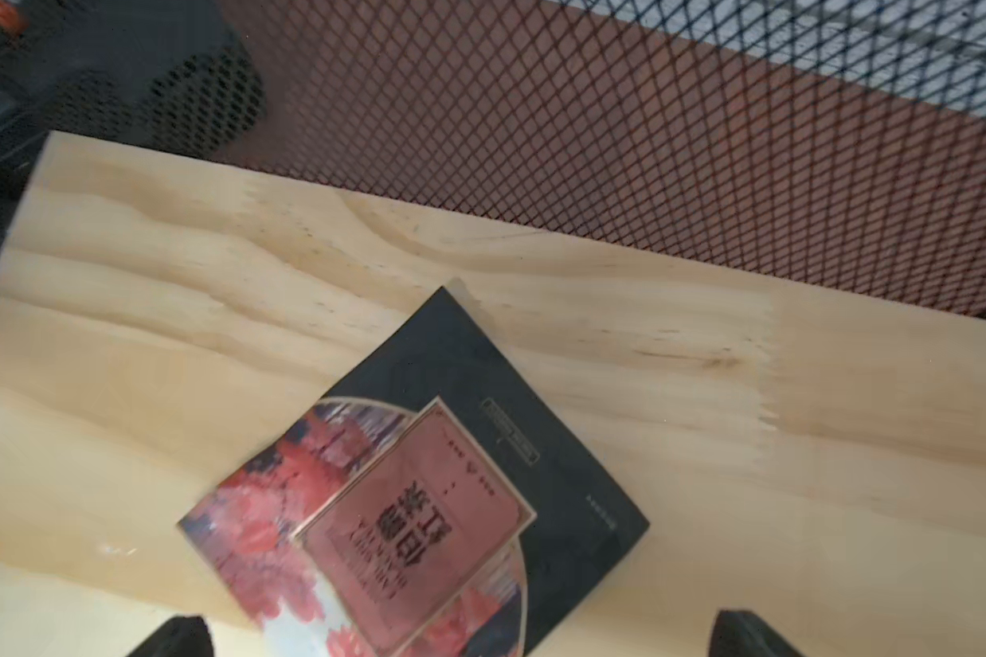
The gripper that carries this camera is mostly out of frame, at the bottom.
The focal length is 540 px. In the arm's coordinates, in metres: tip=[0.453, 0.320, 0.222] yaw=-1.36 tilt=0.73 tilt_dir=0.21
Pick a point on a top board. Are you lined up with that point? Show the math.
Top board: pixel (717, 412)
Going straight down, the gripper lands at: (469, 610)
Offset right in the image ≈ 0.065 m
Offset up in the image ≈ 0.046 m
Image right, in the arm's axes = (cos(yaw), sin(yaw)) = (cos(-1.36), sin(-1.36)) = (0.209, -0.978)
Image up, in the arm's axes = (-sin(yaw), cos(yaw)) = (0.978, 0.209)
Move = offset right × image right + offset up × image up = 0.065 × (0.209, -0.978) + 0.046 × (0.978, 0.209) = (0.059, -0.054) m
Target = tip + move = (0.453, 0.320) + (0.059, -0.054) = (0.512, 0.266) m
Length of the move = √(0.059² + (-0.054)²) = 0.080 m
Lined up (within 0.02 m)? 0.080 ≥ 0.02, so no
